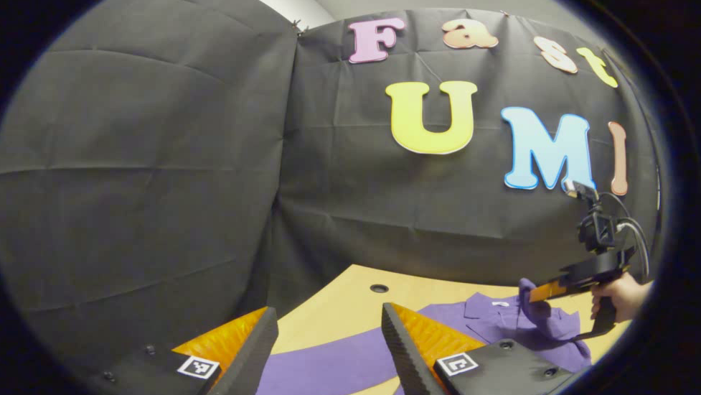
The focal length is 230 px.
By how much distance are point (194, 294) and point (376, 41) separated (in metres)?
1.58

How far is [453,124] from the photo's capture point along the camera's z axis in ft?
2.59

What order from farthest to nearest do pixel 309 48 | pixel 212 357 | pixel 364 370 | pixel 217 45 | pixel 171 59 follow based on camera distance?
pixel 309 48 → pixel 217 45 → pixel 171 59 → pixel 364 370 → pixel 212 357

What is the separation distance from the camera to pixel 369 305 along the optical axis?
57.1 cm

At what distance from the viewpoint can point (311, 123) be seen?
3.460 feet

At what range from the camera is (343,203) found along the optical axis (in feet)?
3.12

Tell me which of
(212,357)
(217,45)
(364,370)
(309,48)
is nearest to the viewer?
(212,357)

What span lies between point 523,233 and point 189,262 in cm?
120.4

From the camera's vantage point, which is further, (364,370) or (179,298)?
(179,298)

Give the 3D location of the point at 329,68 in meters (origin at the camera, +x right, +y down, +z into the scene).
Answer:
(-0.092, -0.782, 1.044)

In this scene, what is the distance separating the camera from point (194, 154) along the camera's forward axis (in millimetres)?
663

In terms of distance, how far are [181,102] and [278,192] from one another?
0.68 meters

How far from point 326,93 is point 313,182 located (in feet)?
1.68

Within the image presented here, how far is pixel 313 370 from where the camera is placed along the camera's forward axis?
0.29m

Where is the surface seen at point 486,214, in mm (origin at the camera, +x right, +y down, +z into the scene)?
(496, 64, 725)

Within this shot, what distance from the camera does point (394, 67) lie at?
902mm

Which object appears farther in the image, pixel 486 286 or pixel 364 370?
pixel 486 286

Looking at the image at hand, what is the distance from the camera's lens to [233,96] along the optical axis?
2.638 feet

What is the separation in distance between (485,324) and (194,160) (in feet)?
3.56

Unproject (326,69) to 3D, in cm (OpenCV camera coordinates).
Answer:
(-10.8, -78.1, 104.9)

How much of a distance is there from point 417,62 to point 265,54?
77.7 cm

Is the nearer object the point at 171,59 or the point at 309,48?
the point at 171,59

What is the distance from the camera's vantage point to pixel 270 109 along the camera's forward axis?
1032mm
